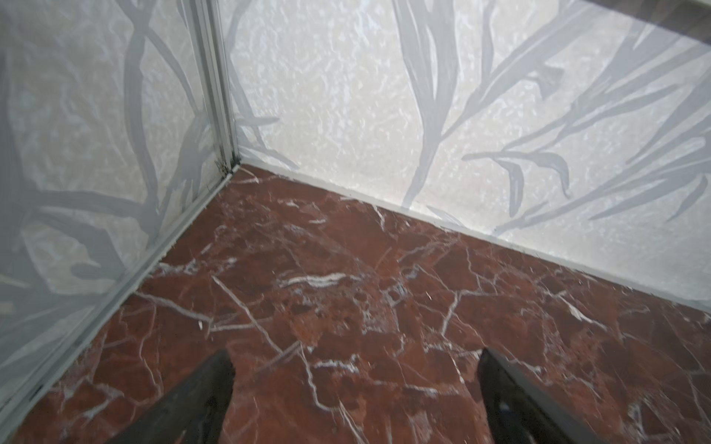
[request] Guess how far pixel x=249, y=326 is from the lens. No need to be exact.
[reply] The depth is 320 mm.
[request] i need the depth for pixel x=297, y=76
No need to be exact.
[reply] The depth is 414 mm.
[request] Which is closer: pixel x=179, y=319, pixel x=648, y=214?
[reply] The closer one is pixel x=179, y=319.
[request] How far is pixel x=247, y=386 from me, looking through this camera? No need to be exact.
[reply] That's 281 mm.
